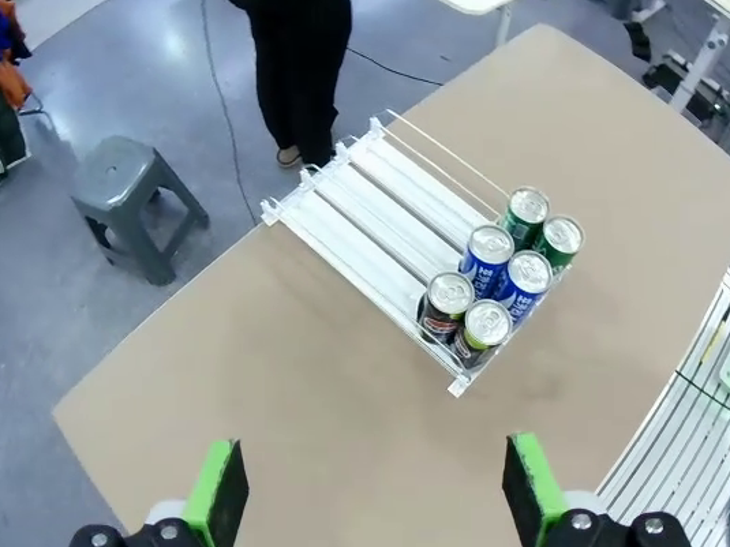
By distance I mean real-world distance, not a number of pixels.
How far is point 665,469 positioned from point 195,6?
2.938 metres

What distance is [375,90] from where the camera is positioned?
2078mm

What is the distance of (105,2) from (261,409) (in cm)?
313.4

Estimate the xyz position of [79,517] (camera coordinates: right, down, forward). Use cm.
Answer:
(-94.8, 79.3, 128.5)

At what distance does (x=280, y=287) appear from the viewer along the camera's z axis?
2.209 feet

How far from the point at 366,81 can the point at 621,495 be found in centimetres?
193.8

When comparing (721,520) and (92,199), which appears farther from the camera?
(92,199)

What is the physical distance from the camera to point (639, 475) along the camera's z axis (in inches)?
26.45

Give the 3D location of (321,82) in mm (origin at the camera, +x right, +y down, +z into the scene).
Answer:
(-128, -554, 1349)

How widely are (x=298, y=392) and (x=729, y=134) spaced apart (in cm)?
189.6

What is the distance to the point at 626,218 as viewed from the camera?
0.721m

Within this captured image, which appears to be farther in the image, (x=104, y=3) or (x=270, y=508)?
(x=104, y=3)

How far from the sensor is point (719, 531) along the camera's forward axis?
0.614 meters

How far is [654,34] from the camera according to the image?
238.4 cm

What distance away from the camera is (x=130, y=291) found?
1.649 metres

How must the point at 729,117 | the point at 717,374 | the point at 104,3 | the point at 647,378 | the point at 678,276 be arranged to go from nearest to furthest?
the point at 647,378 → the point at 678,276 → the point at 717,374 → the point at 729,117 → the point at 104,3

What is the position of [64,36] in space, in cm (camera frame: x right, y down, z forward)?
(-185.9, -148.4, 239.2)

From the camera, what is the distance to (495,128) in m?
0.794

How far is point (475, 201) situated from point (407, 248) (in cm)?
13.7

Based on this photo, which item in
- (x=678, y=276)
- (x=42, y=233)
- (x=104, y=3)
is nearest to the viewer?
(x=678, y=276)

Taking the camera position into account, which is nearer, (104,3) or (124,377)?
(124,377)

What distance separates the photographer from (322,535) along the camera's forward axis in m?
0.533

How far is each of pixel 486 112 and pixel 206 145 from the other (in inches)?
57.45
